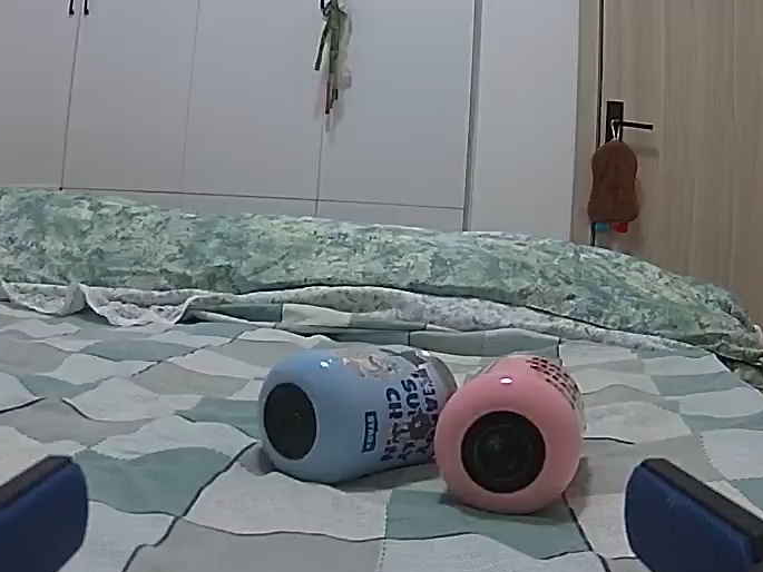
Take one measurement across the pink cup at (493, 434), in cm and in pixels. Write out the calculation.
Physical span ≈ 8.1 cm
Endpoints: (434, 434), (581, 434)
Span in pixels = 581 - 434 = 147 px
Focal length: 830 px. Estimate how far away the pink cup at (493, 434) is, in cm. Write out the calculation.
Distance from the camera = focal length × physical span / span in pixels = 830 × 8.1 / 147 = 45.7 cm
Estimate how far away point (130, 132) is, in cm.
254.1
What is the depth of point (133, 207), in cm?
149.3
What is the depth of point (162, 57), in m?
2.520
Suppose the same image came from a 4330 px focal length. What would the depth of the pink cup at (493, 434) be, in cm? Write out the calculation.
Distance from the camera = focal length × physical span / span in pixels = 4330 × 8.1 / 147 = 238.6 cm
